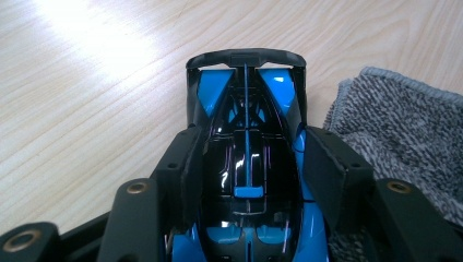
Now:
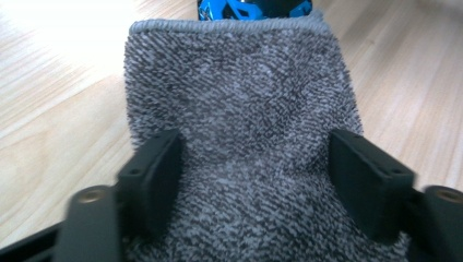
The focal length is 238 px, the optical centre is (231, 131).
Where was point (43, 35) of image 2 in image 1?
out of view
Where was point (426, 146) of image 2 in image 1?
out of view
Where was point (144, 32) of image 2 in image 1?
moved
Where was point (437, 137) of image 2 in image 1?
out of view
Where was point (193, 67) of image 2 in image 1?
moved
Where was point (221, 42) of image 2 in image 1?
moved
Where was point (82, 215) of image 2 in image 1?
on the gripper
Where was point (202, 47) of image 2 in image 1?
moved
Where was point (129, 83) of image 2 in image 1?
moved
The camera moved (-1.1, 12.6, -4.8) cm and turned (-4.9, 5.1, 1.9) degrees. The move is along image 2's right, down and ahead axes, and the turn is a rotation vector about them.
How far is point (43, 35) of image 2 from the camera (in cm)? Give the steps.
Same point in image 1: out of view, so can't triangulate
Estimated depth: about 15.1 cm
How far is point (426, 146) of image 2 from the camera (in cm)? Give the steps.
Same point in image 1: out of view, so can't triangulate
Estimated depth: about 12.2 cm
